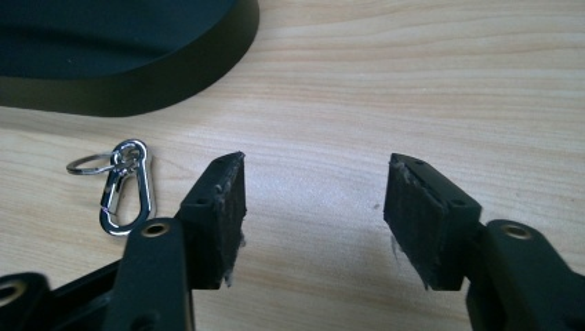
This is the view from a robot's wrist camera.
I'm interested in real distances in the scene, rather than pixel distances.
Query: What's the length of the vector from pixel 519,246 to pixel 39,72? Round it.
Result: 26 cm.
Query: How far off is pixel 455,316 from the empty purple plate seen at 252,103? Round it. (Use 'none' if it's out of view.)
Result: none
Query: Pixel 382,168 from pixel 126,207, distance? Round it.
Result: 12 cm.
